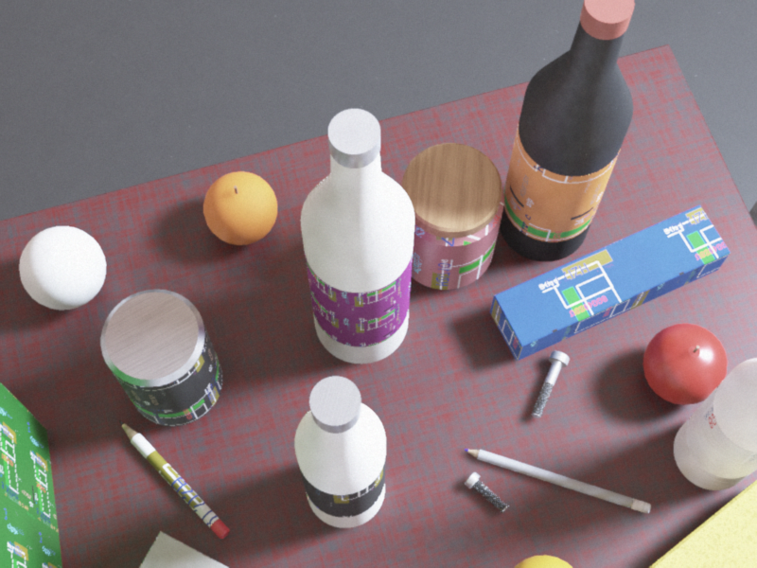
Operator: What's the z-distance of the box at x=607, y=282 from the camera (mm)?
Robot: Approximately 907 mm.
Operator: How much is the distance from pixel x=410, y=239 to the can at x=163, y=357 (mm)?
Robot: Approximately 196 mm.
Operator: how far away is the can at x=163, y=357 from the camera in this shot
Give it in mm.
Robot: Approximately 805 mm.
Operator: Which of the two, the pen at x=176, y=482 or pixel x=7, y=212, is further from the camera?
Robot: Pixel x=7, y=212.
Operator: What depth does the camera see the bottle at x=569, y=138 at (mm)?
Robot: Approximately 777 mm.
